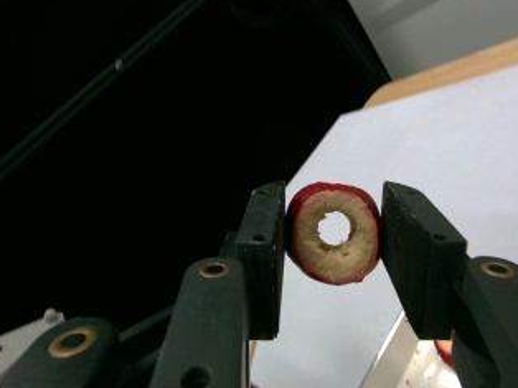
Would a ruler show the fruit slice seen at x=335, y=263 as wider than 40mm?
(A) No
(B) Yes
(A)
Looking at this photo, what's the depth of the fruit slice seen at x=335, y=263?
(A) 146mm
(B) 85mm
(B)
